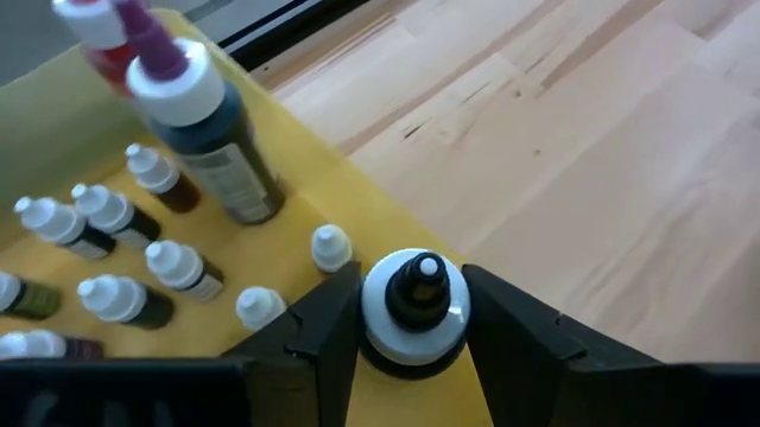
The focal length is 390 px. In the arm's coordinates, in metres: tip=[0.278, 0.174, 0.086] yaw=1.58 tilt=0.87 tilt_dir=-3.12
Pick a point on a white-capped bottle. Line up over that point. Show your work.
White-capped bottle: pixel (51, 218)
Spot straight below the gripper: (418, 283)
Error right in the image: about -0.159 m
Error up in the image: about 0.045 m
Image right, in the arm's axes = (cos(yaw), sin(yaw)) = (cos(1.58), sin(1.58)) = (-0.009, 1.000)
Image up, in the arm's axes = (-sin(yaw), cos(yaw)) = (-1.000, -0.009)
Move = error right * image right + error up * image up = -0.159 * (-0.009, 1.000) + 0.045 * (-1.000, -0.009) = (-0.044, -0.159) m
Target = tip + move = (0.278, 0.174) + (-0.044, -0.159) = (0.234, 0.015) m
Length of the move = sqrt((-0.044)^2 + (-0.159)^2) = 0.165 m
Lined up to begin with (within 0.02 m)? 0.165 >= 0.02, so no
